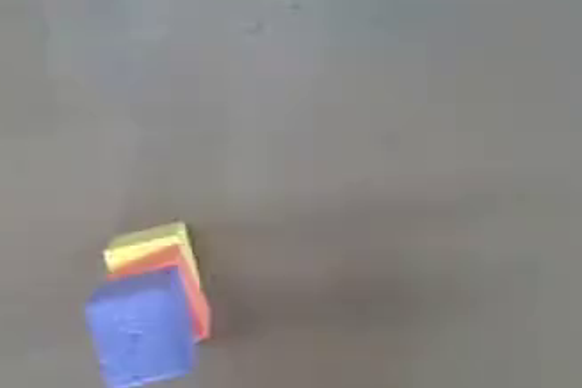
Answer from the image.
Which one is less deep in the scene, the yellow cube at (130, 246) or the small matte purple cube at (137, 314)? small matte purple cube
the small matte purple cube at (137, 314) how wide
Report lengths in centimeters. 6.3
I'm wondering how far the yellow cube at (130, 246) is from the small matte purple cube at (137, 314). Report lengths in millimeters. 131
